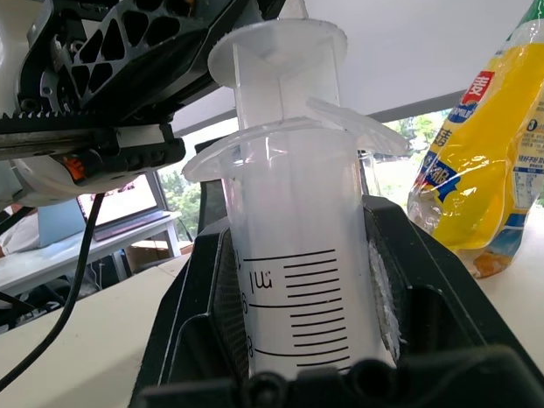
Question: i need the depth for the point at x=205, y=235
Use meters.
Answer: 0.084m

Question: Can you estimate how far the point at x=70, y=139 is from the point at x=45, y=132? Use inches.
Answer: 0.4in

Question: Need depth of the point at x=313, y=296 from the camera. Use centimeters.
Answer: 7.5cm

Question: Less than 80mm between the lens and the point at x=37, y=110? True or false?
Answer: False

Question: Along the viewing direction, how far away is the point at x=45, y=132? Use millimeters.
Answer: 95mm

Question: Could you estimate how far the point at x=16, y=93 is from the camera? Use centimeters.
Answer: 11.4cm

